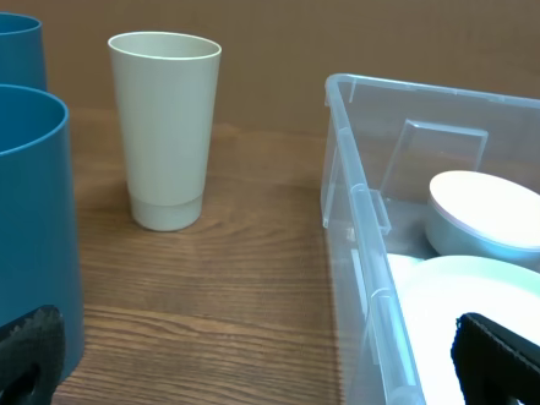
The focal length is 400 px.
Which lateral direction in the image, right or left, should the container located at (412, 130) be shifted to align with the gripper?
Left
If the goal is clearance from the plate located at (454, 284), is the correct sideways move for the gripper right or left?
Left
If the plate located at (454, 284) is your reference, is the container located at (412, 130) up or down in this image?
Up
